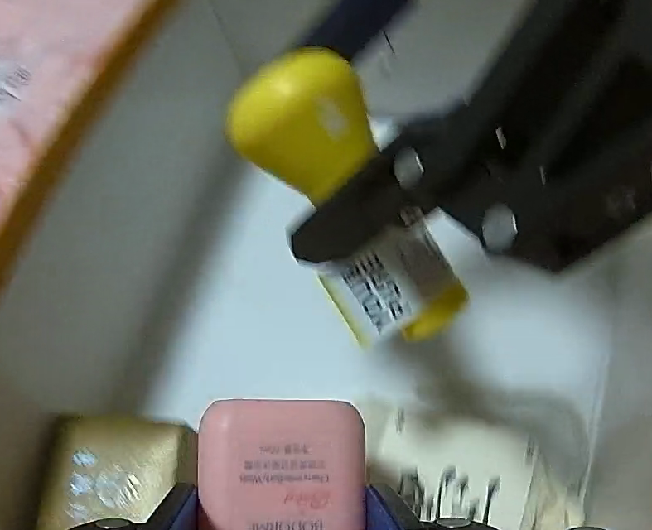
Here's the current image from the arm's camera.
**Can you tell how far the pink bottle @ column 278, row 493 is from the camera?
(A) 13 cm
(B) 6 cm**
(A) 13 cm

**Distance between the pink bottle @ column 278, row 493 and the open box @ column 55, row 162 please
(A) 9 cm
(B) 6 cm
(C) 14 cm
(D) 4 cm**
(C) 14 cm

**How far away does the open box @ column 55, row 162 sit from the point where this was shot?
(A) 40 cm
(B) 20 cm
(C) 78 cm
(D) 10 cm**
(B) 20 cm

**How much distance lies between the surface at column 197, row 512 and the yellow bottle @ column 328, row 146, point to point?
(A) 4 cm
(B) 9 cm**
(B) 9 cm

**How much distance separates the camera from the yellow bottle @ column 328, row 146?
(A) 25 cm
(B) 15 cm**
(B) 15 cm

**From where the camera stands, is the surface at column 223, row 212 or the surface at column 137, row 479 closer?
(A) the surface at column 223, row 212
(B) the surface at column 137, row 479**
(B) the surface at column 137, row 479

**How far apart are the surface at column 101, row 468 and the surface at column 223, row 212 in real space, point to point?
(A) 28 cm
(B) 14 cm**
(B) 14 cm

